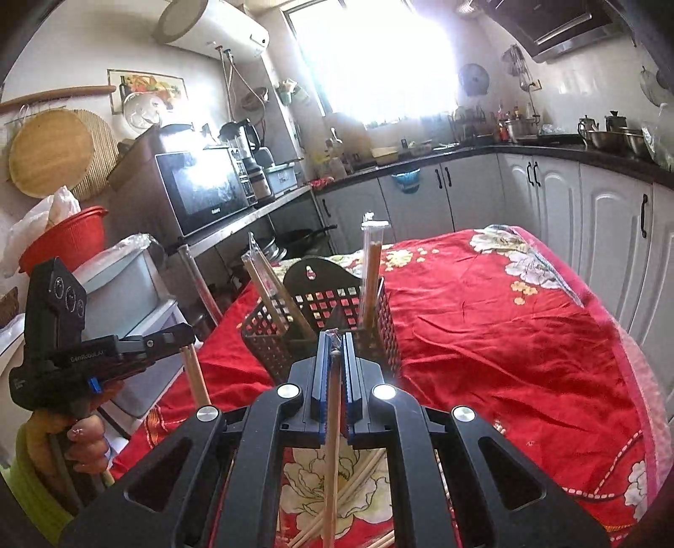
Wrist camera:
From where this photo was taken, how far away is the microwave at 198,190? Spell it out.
sixty-eight centimetres

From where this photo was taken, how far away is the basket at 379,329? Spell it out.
twenty-four centimetres

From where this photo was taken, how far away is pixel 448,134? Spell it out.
one hundred sixty-nine centimetres

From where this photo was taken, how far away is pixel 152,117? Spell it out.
seventy-five centimetres

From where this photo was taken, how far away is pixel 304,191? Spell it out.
one hundred forty-four centimetres

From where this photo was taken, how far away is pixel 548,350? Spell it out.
twenty-one centimetres

